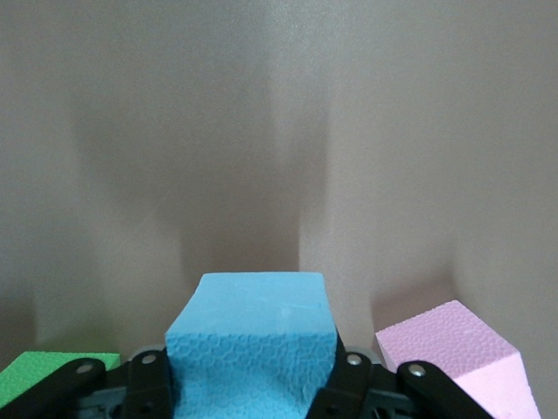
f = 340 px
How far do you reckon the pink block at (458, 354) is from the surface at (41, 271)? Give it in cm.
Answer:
25.1 cm
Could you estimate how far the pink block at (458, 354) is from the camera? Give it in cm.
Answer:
18.6 cm
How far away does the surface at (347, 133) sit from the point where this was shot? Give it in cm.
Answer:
20.2 cm
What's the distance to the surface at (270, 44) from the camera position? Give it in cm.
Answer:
19.0 cm
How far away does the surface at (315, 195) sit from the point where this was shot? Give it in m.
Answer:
0.208 m
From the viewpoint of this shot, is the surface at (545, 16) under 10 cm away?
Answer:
No
